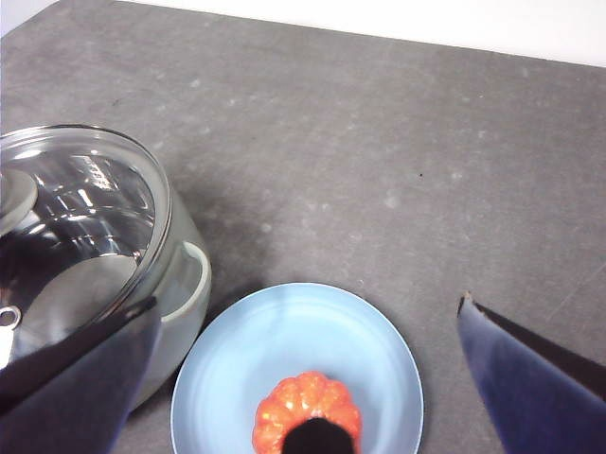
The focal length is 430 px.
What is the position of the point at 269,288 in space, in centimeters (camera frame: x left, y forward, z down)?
(3.9, 39.9, 5.9)

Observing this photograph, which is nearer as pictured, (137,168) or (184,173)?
(137,168)

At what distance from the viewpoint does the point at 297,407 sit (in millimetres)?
304

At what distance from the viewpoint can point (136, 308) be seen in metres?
0.11

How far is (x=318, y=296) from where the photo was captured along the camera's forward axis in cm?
39.9

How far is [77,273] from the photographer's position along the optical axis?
1.429ft

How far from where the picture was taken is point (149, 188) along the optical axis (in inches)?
13.79

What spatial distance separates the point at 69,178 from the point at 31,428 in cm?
38.0

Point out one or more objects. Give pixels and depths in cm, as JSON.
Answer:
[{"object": "pumpkin", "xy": [308, 411], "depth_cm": 30.2}]

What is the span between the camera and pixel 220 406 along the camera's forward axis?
360 mm

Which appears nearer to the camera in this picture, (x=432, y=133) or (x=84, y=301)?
(x=84, y=301)

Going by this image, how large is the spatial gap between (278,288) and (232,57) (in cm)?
45.1

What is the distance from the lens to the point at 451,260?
0.43 metres

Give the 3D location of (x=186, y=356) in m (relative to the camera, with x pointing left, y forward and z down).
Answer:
(0.106, 0.364, 0.111)

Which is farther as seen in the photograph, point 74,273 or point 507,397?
point 74,273

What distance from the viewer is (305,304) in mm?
402

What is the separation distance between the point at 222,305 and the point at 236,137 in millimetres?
248

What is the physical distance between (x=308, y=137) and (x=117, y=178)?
25.3 cm
